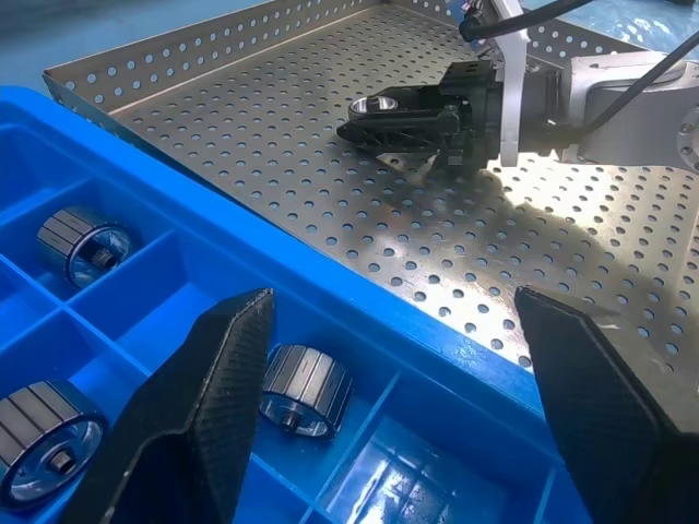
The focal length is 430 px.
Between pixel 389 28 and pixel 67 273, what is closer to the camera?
pixel 67 273

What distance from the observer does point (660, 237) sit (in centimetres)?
28.2

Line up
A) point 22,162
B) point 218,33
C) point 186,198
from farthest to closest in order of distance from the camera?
point 218,33
point 22,162
point 186,198

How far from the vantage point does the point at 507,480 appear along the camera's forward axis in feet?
0.499

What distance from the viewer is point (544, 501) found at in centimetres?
13.0

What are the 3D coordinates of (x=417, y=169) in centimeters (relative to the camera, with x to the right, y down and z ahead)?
(4.5, -6.6, 30.1)

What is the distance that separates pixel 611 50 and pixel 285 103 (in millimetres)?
324

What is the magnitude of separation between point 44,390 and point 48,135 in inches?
4.95

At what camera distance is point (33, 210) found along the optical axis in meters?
0.184

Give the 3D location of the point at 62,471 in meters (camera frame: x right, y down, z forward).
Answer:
(-0.093, 0.066, 0.135)

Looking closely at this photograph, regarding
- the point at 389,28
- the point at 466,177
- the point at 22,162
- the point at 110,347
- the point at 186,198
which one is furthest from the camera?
the point at 389,28

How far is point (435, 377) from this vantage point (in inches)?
5.58

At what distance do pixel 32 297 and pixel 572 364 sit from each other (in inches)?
7.68

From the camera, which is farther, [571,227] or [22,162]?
[571,227]

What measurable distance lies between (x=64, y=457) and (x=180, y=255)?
89mm

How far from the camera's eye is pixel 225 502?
0.068m

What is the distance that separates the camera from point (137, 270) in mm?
175

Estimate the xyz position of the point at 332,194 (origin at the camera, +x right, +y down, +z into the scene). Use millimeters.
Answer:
(-13, -44, 273)

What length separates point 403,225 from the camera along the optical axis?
26.2 centimetres

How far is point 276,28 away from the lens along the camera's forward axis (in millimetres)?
398

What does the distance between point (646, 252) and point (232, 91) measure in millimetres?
324

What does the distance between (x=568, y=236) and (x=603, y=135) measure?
63 millimetres

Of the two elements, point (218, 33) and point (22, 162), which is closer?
point (22, 162)
